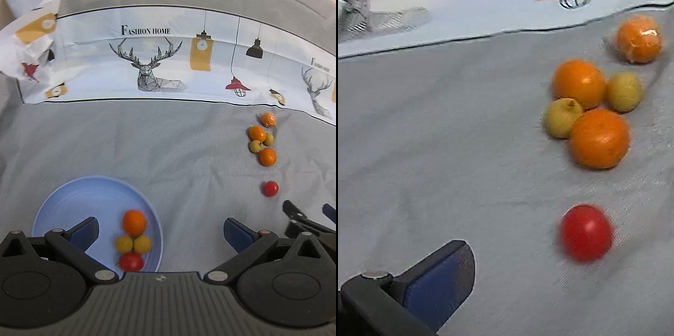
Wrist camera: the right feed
direct distance the loose red tomato at x=586, y=232–the spot at x=594, y=25: 23.6 cm
depth of the loose red tomato at x=586, y=232: 24.6 cm
the spot at x=452, y=107 → the spot at x=473, y=35 length: 10.7 cm
camera depth of the spot at x=515, y=316: 23.8 cm
the spot at x=473, y=35 z distance from camera: 44.1 cm
